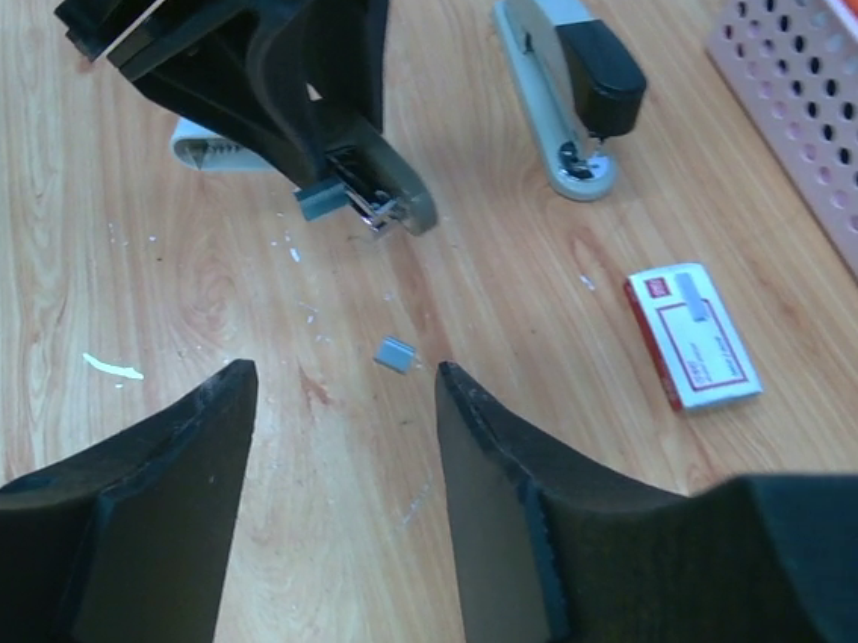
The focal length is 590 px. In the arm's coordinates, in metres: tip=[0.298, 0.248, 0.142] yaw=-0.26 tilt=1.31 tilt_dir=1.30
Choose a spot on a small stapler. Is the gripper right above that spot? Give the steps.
Small stapler: pixel (580, 83)
Going straight down, the gripper lands at: (350, 466)
Gap right in the image ≈ 0.109 m
Gap up in the image ≈ 0.169 m
Image right, in the arm's axes = (cos(yaw), sin(yaw)) = (cos(-0.26), sin(-0.26)) = (0.966, -0.257)
Image up, in the arm's axes = (-sin(yaw), cos(yaw)) = (0.257, 0.966)
Move = gap right × image right + gap up × image up = 0.109 × (0.966, -0.257) + 0.169 × (0.257, 0.966) = (0.149, 0.135) m
New position = tip + move = (0.298, 0.248) + (0.149, 0.135) = (0.447, 0.383) m
Distance to move = √(0.149² + 0.135²) = 0.201 m
Lined up (within 0.02 m)? 0.201 ≥ 0.02, so no
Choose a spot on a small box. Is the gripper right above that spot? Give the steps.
Small box: pixel (695, 345)
Going straight down, the gripper lands at: (350, 466)
Gap right in the image ≈ 0.160 m
Gap up in the image ≈ 0.052 m
Image right, in the arm's axes = (cos(yaw), sin(yaw)) = (cos(-0.26), sin(-0.26)) = (0.966, -0.257)
Image up, in the arm's axes = (-sin(yaw), cos(yaw)) = (0.257, 0.966)
Move = gap right × image right + gap up × image up = 0.160 × (0.966, -0.257) + 0.052 × (0.257, 0.966) = (0.168, 0.009) m
New position = tip + move = (0.298, 0.248) + (0.168, 0.009) = (0.466, 0.257) m
Distance to move = √(0.168² + 0.009²) = 0.168 m
Lined up (within 0.02 m)? 0.168 ≥ 0.02, so no
